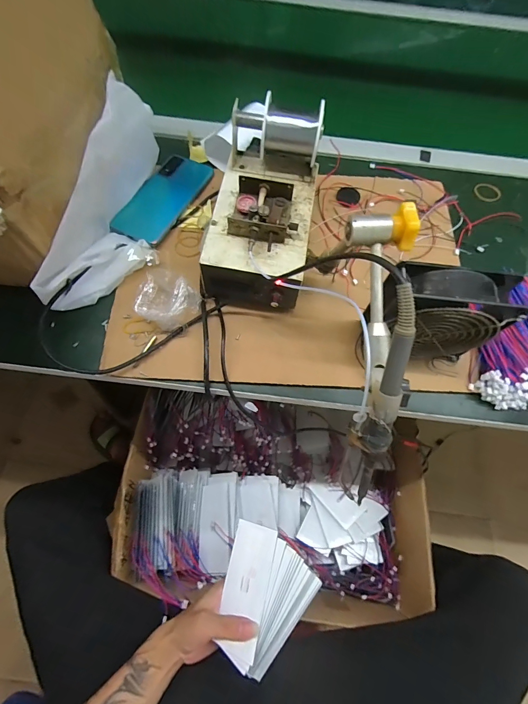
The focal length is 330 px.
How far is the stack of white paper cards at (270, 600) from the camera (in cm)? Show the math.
Edges: (287, 543), (220, 649)
Physical size across the view ~ 15.5 cm
Apparent size = sqrt((287 - 220)**2 + (649 - 543)**2) = 125 px
Depth = focal length * physical size / apparent size = 330 * 15.5 / 125 = 40.9 cm
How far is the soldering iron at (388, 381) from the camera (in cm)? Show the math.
Edges: (412, 289), (358, 503)
Physical size across the view ~ 16.6 cm
Apparent size = sqrt((412 - 358)**2 + (503 - 289)**2) = 221 px
Depth = focal length * physical size / apparent size = 330 * 16.6 / 221 = 24.8 cm
